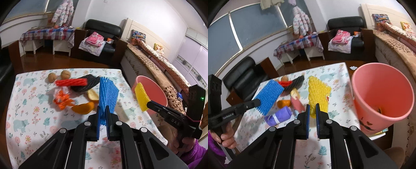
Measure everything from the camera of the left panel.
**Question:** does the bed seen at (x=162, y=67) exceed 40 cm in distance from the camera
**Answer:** Yes.

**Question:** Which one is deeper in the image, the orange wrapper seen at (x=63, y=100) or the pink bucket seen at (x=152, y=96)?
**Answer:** The pink bucket.

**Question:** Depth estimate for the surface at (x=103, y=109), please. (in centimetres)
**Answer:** 11.6 cm.

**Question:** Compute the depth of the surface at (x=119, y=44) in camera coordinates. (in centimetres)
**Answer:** 118.0 cm.

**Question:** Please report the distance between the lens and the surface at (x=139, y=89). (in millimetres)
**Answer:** 205 mm.

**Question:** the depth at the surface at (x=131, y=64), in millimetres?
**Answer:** 1075 mm.

